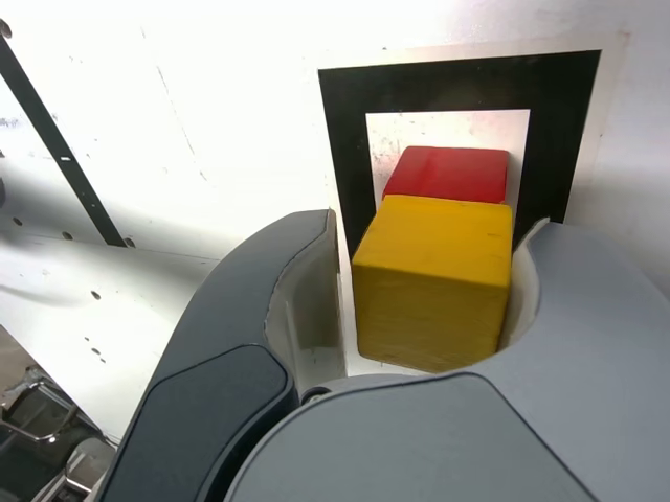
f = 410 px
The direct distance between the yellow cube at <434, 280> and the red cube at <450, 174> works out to 6.0 centimetres.
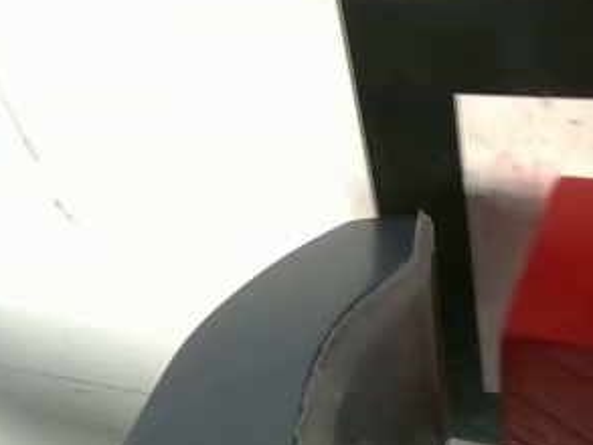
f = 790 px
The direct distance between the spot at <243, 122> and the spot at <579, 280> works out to 7.1 centimetres.
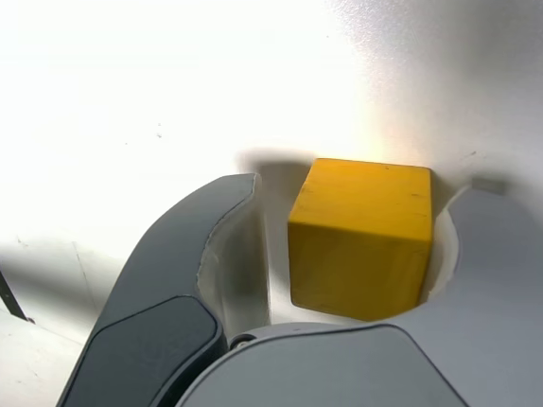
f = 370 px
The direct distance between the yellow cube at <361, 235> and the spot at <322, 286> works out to 2.4 centimetres.
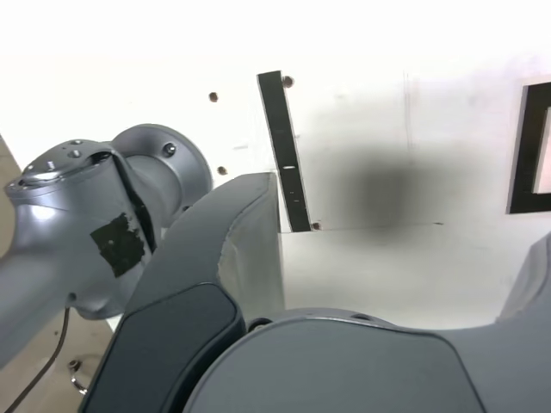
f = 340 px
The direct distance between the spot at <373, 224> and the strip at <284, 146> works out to 11.0 centimetres.
